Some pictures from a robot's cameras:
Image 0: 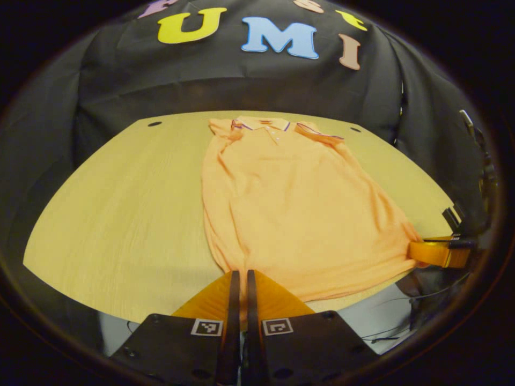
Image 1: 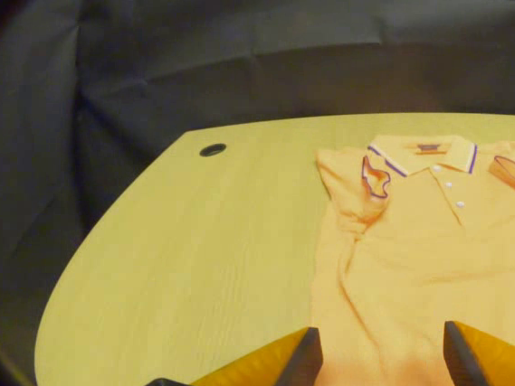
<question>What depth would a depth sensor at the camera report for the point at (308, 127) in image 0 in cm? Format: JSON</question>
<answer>{"result_cm": 48.8}</answer>
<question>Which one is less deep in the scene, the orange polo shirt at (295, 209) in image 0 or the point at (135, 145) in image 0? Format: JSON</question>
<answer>{"result": "orange polo shirt at (295, 209) in image 0"}</answer>
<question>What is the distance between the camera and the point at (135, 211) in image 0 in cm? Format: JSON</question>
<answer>{"result_cm": 20.5}</answer>
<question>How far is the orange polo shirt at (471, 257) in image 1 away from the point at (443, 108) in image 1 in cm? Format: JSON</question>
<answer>{"result_cm": 56.4}</answer>
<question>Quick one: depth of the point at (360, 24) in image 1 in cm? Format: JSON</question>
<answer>{"result_cm": 56.0}</answer>
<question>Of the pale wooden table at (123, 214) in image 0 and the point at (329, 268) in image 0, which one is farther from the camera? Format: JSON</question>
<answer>{"result": "pale wooden table at (123, 214) in image 0"}</answer>
